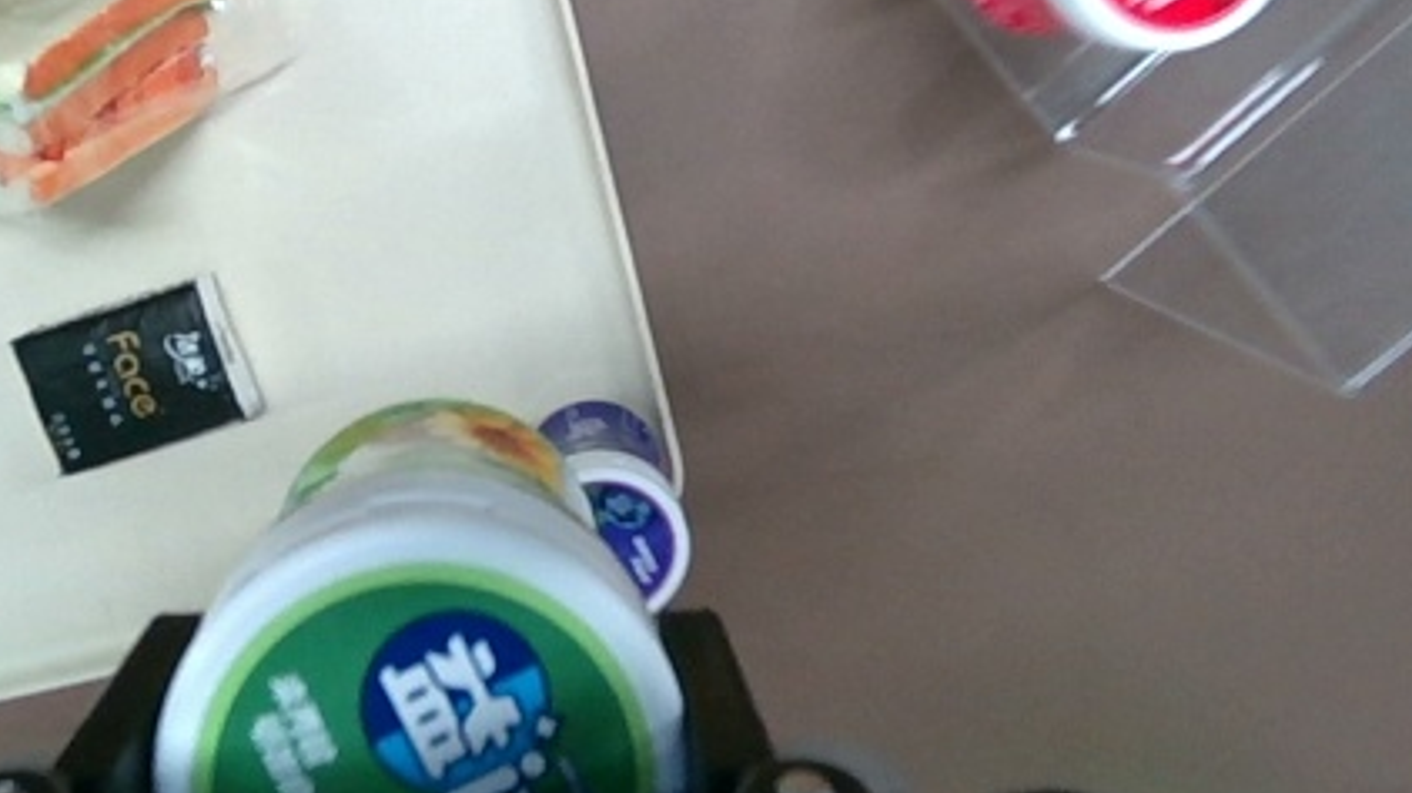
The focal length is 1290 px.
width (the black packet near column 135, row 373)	7.2 centimetres
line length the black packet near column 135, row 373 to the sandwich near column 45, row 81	12.4 centimetres
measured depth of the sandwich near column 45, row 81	38.3 centimetres
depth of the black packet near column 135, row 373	46.1 centimetres
